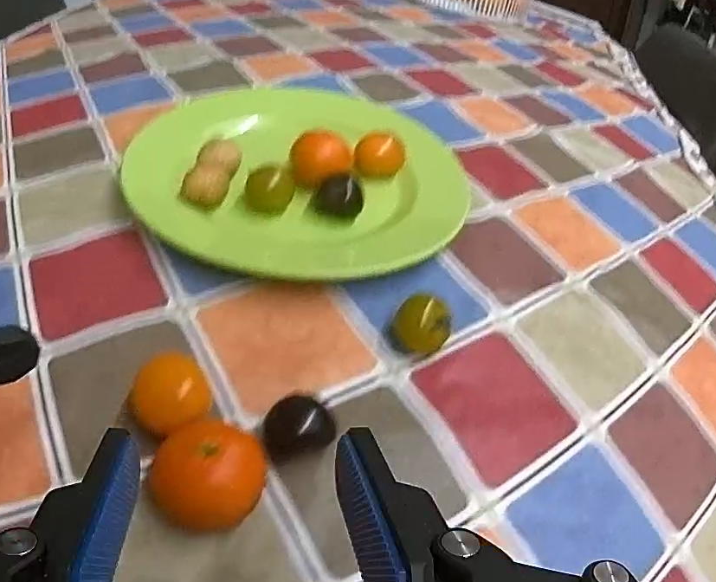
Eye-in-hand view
Query: For point (x=342, y=76) and point (x=84, y=315), how much farther from the camera is the first?
Result: 26 cm.
Query: For point (x=403, y=70) and point (x=650, y=346), how much farther from the camera is the first?
Result: 24 cm.
Query: For point (x=551, y=99) and point (x=618, y=359), how much farther from the camera is the first?
Result: 27 cm.
Query: What distance is point (x=517, y=282) from the camera at?
Result: 31 cm.
Query: Estimate the true distance between point (x=517, y=282) and point (x=403, y=70).
Result: 32 cm.
Query: Please estimate how far point (x=551, y=99) lies from point (x=650, y=346).
Result: 36 cm.
